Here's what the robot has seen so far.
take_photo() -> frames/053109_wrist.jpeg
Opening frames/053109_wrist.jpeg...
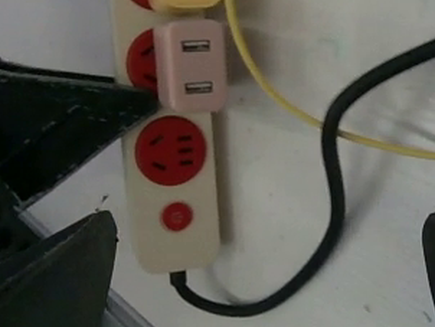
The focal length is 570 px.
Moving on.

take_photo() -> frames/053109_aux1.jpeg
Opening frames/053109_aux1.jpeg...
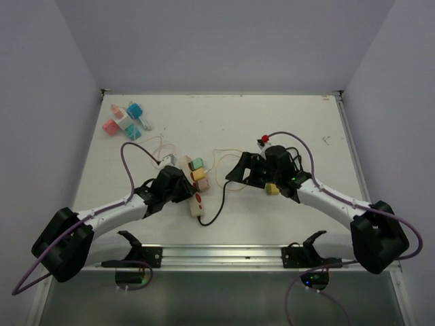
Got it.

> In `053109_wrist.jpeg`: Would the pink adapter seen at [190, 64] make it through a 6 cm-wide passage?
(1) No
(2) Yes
2
